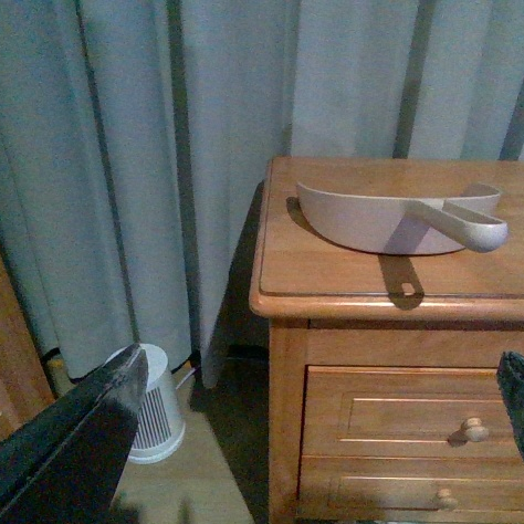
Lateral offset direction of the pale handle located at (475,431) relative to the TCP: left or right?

From what I can see, right.

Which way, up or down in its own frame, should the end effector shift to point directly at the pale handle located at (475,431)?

Move the gripper down.

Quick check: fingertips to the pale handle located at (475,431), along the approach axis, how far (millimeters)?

245 millimeters from the fingertips.

